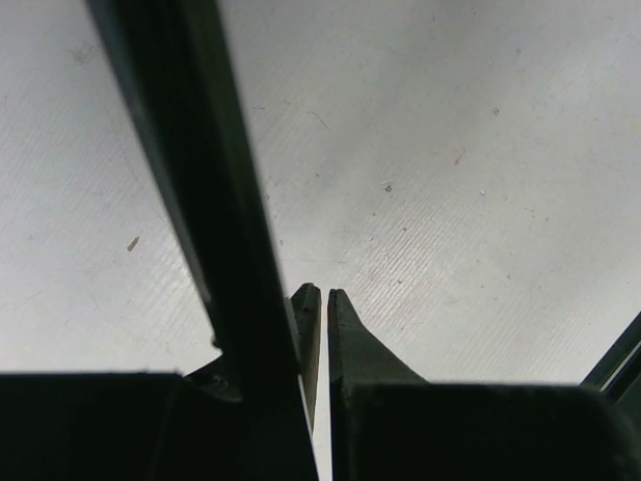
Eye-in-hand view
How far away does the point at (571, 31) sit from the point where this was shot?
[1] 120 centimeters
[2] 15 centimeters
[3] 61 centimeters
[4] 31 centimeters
4
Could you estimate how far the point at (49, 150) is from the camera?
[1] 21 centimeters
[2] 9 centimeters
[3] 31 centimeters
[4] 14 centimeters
3
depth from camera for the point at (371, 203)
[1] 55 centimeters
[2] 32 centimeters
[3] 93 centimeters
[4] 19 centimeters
2
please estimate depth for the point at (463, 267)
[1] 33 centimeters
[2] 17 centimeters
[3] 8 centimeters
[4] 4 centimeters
1
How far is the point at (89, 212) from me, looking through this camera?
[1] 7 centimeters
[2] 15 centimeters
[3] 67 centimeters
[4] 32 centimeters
4
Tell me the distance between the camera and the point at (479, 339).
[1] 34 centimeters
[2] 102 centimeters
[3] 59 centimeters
1
